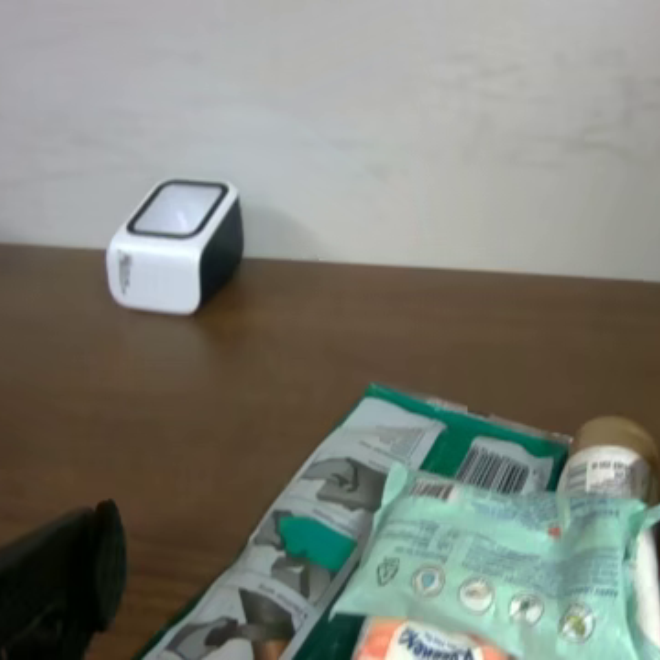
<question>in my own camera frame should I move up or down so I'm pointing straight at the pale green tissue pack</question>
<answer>down</answer>
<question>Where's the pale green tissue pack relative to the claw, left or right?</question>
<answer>right</answer>
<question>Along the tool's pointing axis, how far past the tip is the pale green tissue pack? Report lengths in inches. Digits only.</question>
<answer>3.9</answer>
